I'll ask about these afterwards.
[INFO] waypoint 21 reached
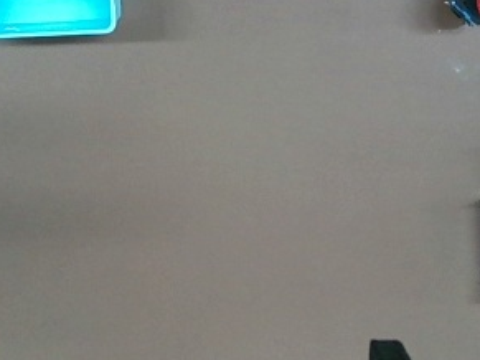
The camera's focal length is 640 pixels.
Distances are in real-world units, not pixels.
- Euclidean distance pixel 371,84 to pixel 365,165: 0.075m.
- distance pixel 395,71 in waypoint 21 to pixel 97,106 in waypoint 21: 0.268m.
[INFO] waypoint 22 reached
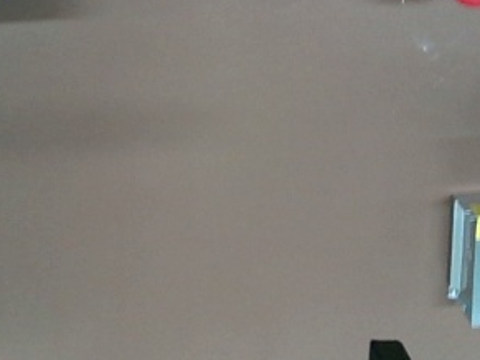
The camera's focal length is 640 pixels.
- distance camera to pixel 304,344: 0.568m.
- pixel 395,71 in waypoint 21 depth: 0.568m.
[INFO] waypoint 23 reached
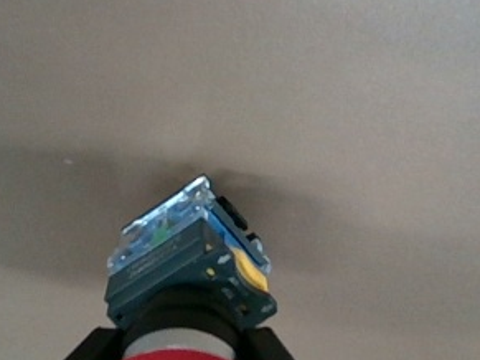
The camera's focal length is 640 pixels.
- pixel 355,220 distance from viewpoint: 0.210m.
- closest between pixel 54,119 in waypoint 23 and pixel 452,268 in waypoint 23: Pixel 54,119 in waypoint 23.
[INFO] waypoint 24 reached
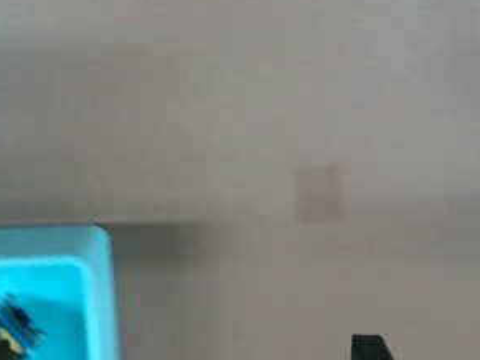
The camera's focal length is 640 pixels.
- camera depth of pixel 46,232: 0.324m.
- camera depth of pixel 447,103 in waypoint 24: 0.327m.
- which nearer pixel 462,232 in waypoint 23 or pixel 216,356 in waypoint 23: Pixel 216,356 in waypoint 23.
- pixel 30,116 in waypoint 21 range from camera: 0.571m.
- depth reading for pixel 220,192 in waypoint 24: 0.336m.
